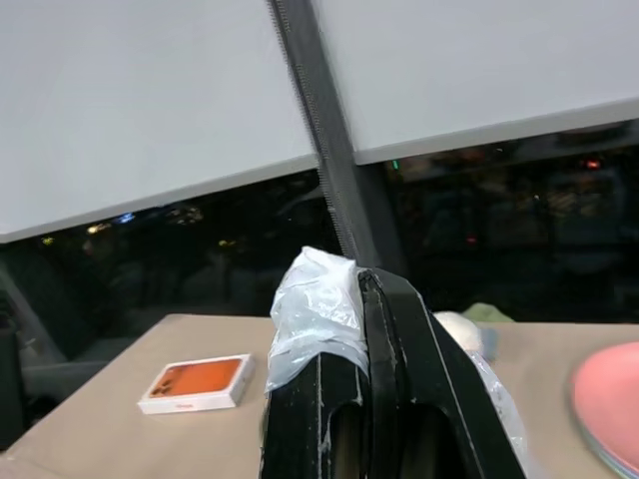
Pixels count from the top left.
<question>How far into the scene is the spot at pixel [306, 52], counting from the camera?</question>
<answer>Close to 0.653 m.</answer>
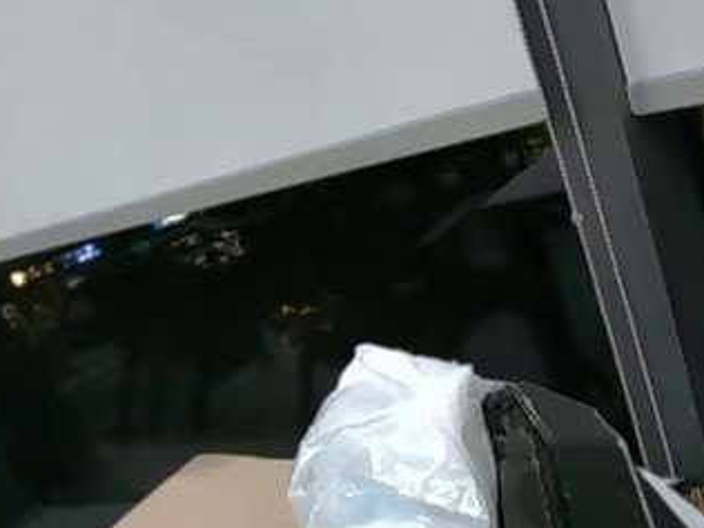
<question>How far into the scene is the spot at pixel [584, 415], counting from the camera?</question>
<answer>Close to 0.087 m.</answer>
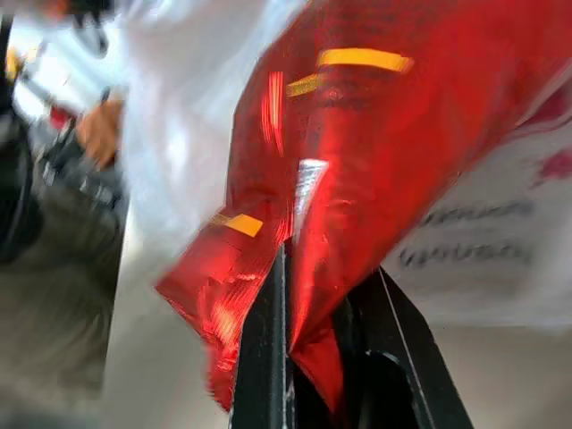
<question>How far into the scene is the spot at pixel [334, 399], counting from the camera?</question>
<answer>Close to 0.061 m.</answer>
